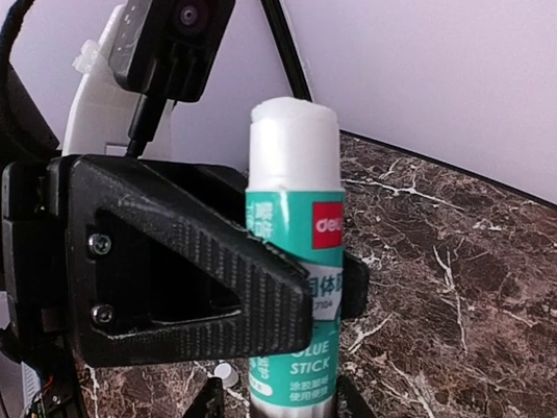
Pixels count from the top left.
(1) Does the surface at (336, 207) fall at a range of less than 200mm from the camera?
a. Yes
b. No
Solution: a. Yes
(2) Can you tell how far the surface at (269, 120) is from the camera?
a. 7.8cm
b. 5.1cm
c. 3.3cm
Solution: a. 7.8cm
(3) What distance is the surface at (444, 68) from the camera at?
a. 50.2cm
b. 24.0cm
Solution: a. 50.2cm
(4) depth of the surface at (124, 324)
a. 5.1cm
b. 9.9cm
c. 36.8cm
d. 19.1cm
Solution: b. 9.9cm
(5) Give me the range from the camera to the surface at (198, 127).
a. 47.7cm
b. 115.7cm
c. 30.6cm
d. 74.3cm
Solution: d. 74.3cm
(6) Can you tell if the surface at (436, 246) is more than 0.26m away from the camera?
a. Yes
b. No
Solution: a. Yes
